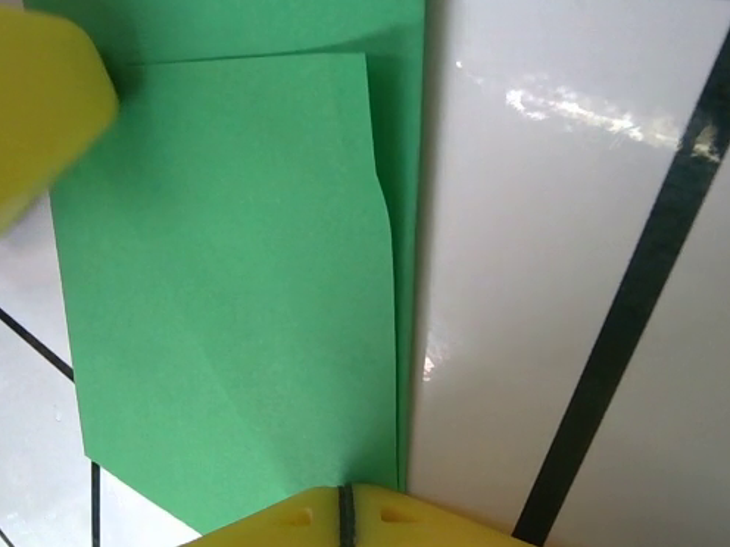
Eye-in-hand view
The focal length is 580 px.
(1) Seen from the camera, which is farther off, the spot at [139, 460] or the spot at [512, 259]?
Solution: spot at [139, 460]
(2) From where this photo was taken, how far away is the spot at [470, 380] (inches)? A rough figure will do.
Solution: 3
(3) Let me know the depth of the spot at [43, 490]. Report lengths in inches. A rough figure will do.
Solution: 7
(4) Judging by depth only, is the spot at [417, 516] nearer to the viewer than the spot at [86, 233]?
Solution: Yes.
(5) The spot at [512, 259] to the spot at [43, 490], how far (inches)? A rough figure will do.
Solution: 7
(6) How far is the spot at [417, 516] from the spot at [517, 319] (inches)? A rough figure will do.
Solution: 1
(7) If you stretched a string from the spot at [470, 380] straight to the spot at [86, 233], how long would it be (inches)? A rough figure will do.
Solution: 3
(8) Guess how far the spot at [517, 319] is from the lens. Report lengths in inches. A rough figure will do.
Solution: 3
